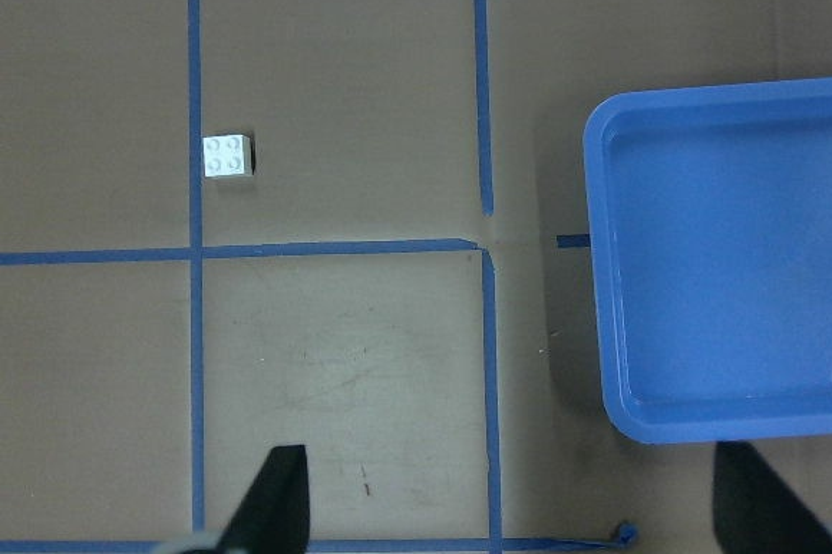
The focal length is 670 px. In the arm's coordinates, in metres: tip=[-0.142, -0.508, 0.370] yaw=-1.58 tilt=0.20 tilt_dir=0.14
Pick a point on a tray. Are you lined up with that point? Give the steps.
Tray: at (753, 208)
Going straight down, the gripper lands at: (498, 324)
Offset right in the picture ≈ 0.206 m
Offset up in the picture ≈ 0.088 m
Picture right, in the arm's axes = (cos(yaw), sin(yaw)) = (cos(-1.58), sin(-1.58)) = (-0.009, -1.000)
Picture up, in the arm's axes = (-sin(yaw), cos(yaw)) = (1.000, -0.009)
Move = offset right · picture right + offset up · picture up = 0.206 · (-0.009, -1.000) + 0.088 · (1.000, -0.009) = (0.086, -0.207) m
New position = tip + move = (-0.142, -0.508) + (0.086, -0.207) = (-0.056, -0.715) m
Length of the move = √(0.086² + (-0.207)²) = 0.224 m
Lined up (within 0.02 m)? 0.224 ≥ 0.02, so no
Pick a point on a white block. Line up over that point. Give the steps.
White block: at (227, 152)
Going straight down, the gripper lands at: (498, 324)
Offset right in the picture ≈ -0.218 m
Offset up in the picture ≈ 0.142 m
Picture right, in the arm's axes = (cos(yaw), sin(yaw)) = (cos(-1.58), sin(-1.58)) = (-0.009, -1.000)
Picture up, in the arm's axes = (-sin(yaw), cos(yaw)) = (1.000, -0.009)
Move = offset right · picture right + offset up · picture up = -0.218 · (-0.009, -1.000) + 0.142 · (1.000, -0.009) = (0.144, 0.217) m
New position = tip + move = (-0.142, -0.508) + (0.144, 0.217) = (0.002, -0.291) m
Length of the move = √(0.144² + 0.217²) = 0.260 m
Lined up before moving (within 0.02 m)? 0.260 ≥ 0.02, so no
